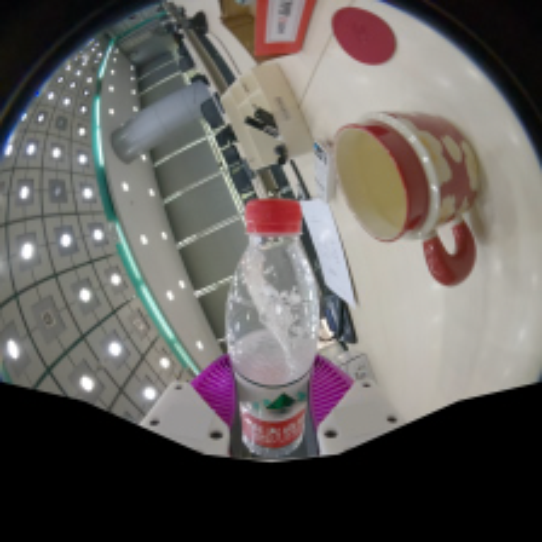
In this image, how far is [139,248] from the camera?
10.739 feet

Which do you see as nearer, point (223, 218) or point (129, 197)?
point (129, 197)

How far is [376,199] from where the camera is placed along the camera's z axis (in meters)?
0.11

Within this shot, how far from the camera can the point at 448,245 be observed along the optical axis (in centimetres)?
15.0

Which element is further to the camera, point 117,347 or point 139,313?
point 139,313

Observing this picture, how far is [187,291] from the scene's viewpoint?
471.4 cm

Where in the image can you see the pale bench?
(448,339)

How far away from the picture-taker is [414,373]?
0.29 metres

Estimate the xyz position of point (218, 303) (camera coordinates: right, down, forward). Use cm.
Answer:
(-136.4, 86.4, 525.1)

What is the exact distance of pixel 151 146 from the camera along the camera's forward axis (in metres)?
3.37

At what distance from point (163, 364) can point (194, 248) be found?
3.22 metres

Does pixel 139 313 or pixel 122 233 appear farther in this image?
pixel 122 233

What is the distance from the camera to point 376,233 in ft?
0.42

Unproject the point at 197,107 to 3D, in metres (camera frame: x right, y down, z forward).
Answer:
(-1.492, -3.222, 3.041)

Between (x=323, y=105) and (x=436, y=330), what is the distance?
360 millimetres

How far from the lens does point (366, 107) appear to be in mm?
163

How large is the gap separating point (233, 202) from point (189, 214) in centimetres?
120.0

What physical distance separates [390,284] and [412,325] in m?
0.08
